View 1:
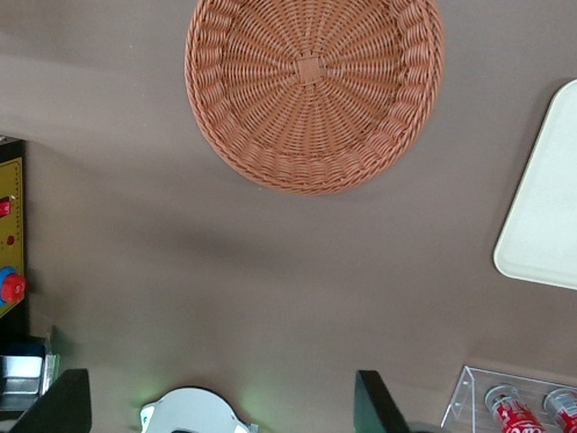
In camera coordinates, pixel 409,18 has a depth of 20.7 inches.
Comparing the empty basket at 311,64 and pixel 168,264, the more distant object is pixel 168,264.
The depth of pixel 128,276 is 26.8 inches.
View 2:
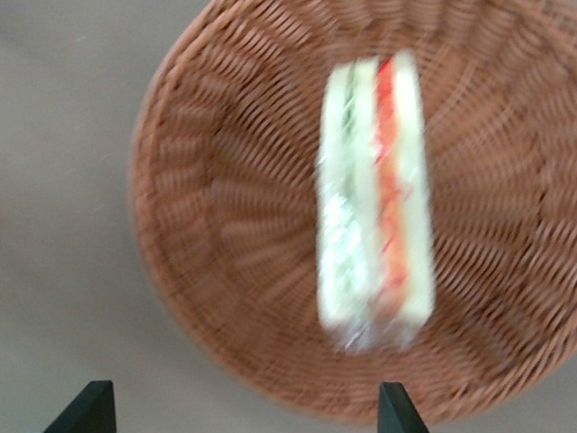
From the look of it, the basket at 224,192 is 12.7 inches from the camera.
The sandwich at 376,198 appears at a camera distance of 8.6 inches.
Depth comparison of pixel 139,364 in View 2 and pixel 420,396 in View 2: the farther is pixel 139,364 in View 2.
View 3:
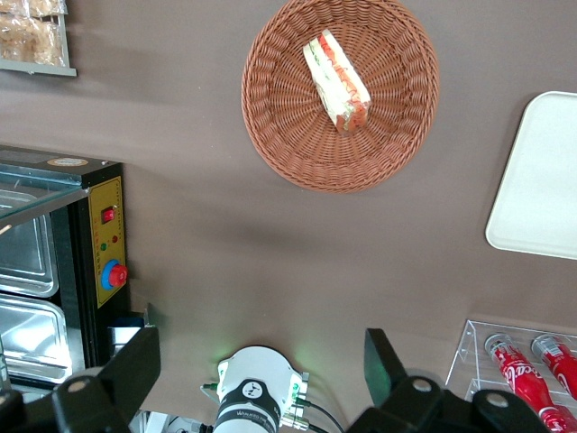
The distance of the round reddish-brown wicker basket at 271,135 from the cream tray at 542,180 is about 18.0 inches.
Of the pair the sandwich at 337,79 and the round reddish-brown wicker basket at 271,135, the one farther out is the round reddish-brown wicker basket.
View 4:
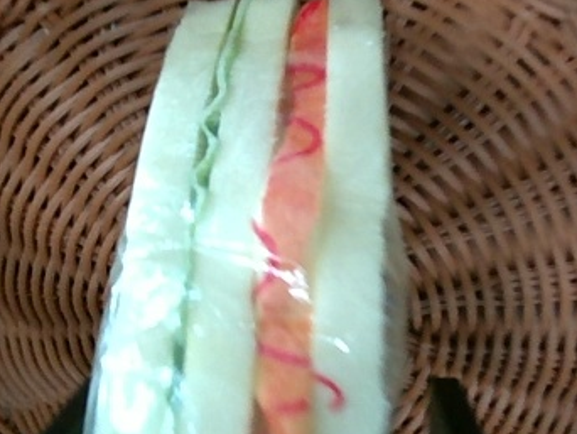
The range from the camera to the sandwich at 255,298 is 4.5 inches.
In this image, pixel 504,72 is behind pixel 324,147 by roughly 1.5 inches.
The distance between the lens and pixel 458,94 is 6.6 inches.
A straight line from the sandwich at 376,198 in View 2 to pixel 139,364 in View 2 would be 11.7 inches long.
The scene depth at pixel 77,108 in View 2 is 13.5 inches.
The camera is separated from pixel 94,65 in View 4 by 7.2 inches.
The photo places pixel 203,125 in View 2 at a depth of 11.9 inches.
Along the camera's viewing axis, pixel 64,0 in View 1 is 22.1 inches out.
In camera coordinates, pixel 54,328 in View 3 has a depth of 26.4 inches.
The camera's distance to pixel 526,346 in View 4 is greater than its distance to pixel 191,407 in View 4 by 3.2 inches.
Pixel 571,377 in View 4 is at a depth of 7.5 inches.
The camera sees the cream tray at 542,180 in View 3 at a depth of 22.8 inches.
